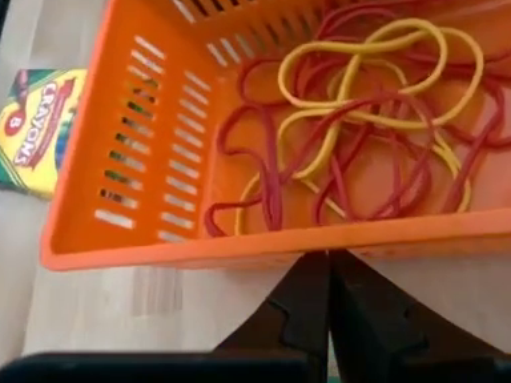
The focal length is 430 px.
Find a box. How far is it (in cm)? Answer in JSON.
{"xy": [21, 162], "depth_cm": 23.7}
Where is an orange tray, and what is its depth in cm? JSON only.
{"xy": [210, 8], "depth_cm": 17.0}
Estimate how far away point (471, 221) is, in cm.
7.7
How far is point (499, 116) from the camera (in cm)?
13.5
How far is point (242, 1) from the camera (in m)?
0.166
